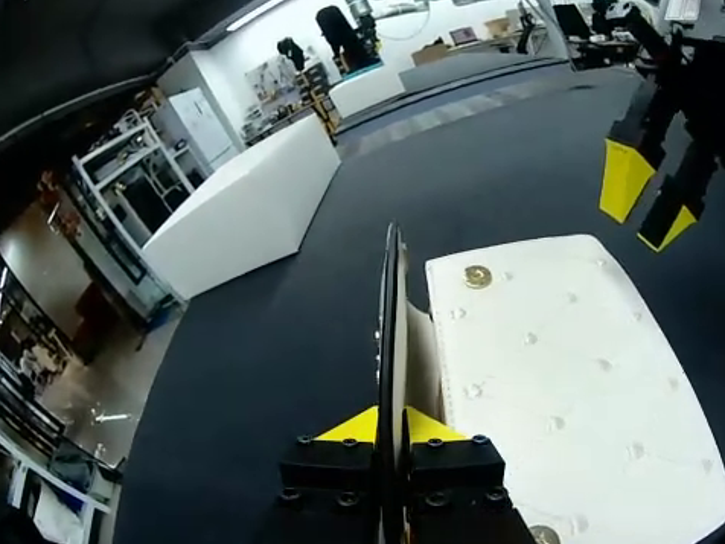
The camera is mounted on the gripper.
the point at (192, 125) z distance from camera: 3.75 m
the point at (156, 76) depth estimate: 3.69 m
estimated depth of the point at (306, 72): 4.28 m
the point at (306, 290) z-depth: 0.41 m
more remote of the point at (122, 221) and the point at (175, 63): The point at (175, 63)
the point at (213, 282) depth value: 0.56 m
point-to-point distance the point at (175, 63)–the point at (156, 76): 0.38 m
